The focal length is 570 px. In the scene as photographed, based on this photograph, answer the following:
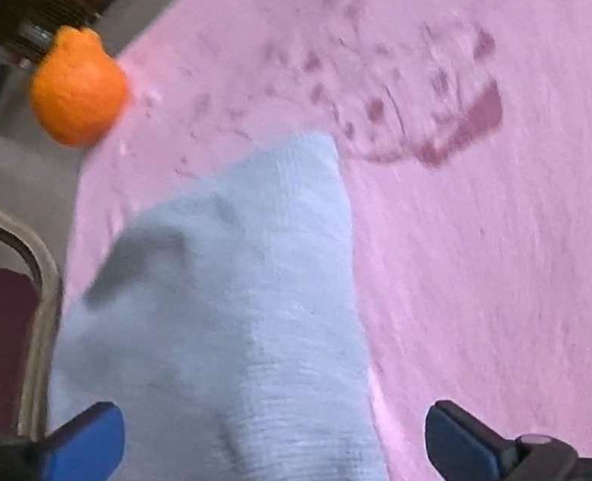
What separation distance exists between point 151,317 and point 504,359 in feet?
0.483

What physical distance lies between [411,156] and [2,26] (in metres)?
2.487

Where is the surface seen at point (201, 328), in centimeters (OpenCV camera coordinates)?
(-3.5, 3.3, 20.8)

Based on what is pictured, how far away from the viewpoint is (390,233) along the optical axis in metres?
0.252

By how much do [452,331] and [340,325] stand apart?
0.147 ft

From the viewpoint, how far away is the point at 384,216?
25.8 centimetres

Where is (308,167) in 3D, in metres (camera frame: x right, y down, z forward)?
(0.005, -0.032, 0.250)

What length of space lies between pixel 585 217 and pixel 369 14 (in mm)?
191

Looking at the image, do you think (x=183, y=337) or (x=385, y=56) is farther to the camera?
(x=385, y=56)

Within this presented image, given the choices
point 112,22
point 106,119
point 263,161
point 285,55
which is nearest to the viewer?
point 263,161

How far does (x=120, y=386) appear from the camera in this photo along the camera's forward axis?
0.235 m

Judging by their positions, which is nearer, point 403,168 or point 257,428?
point 257,428

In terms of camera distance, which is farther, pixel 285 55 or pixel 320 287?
pixel 285 55

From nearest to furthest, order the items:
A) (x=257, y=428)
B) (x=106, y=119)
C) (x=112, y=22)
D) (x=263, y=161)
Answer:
1. (x=257, y=428)
2. (x=263, y=161)
3. (x=106, y=119)
4. (x=112, y=22)

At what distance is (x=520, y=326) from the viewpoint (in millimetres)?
194

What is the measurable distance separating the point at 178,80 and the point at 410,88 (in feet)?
0.833

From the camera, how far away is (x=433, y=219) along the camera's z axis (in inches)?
9.39

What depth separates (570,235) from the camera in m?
0.192

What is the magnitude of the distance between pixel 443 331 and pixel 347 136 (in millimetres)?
124

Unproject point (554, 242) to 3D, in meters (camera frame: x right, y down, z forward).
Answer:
(0.096, 0.000, 0.196)

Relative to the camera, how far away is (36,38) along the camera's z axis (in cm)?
223.4

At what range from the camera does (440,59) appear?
26.8cm

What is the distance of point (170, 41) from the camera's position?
512 millimetres
